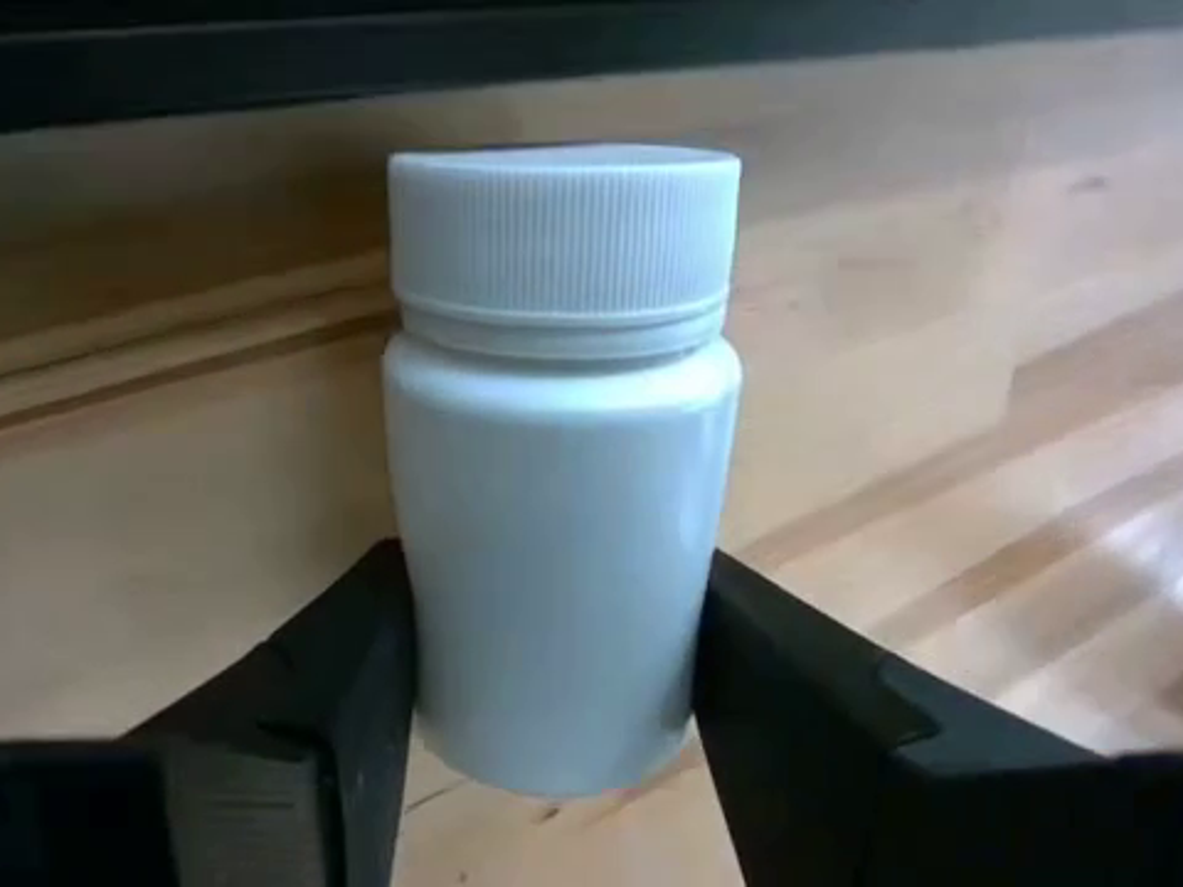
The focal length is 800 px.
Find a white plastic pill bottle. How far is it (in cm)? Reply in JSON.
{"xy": [558, 457], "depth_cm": 7.7}
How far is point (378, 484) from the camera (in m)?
0.111
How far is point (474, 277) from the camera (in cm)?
7.4
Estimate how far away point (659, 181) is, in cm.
7.2
